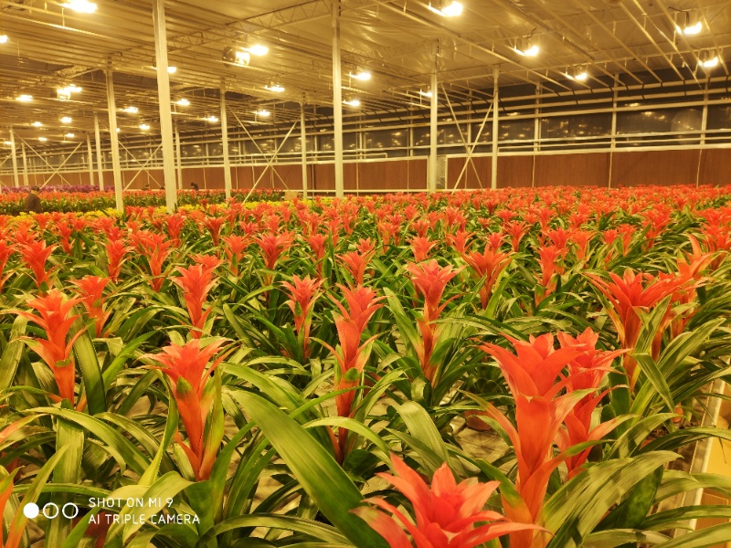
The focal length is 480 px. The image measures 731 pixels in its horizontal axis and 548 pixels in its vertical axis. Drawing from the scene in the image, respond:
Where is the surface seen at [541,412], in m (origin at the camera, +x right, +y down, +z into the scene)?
(0.28, 0.22, 0.77)

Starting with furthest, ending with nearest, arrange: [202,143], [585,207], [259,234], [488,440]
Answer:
1. [202,143]
2. [585,207]
3. [259,234]
4. [488,440]

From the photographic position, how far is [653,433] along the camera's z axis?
195cm

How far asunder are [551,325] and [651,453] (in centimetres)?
125

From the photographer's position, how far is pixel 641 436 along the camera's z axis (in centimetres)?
104

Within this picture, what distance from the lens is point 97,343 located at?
1.96 meters

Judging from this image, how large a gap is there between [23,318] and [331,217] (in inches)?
126

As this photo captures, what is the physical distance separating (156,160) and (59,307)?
118 feet

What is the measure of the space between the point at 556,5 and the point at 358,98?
11.7 meters

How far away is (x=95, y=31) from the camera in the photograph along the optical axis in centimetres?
1213

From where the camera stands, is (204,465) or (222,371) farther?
(222,371)

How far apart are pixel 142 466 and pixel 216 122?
30.5 metres

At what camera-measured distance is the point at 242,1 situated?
10.5 metres

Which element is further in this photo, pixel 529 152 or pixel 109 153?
pixel 109 153

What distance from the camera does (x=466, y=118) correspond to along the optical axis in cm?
2233

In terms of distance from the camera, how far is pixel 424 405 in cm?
150

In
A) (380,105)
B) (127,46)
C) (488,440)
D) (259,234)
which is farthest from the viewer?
(380,105)

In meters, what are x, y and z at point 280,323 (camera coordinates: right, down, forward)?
(-0.43, 0.25, 2.44)

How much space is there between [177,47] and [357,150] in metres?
12.7

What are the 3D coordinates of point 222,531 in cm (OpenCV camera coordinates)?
(-27, 49, 91)

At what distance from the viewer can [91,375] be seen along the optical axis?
140cm

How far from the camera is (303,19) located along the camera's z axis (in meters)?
10.6

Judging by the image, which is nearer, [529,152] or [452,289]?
[452,289]
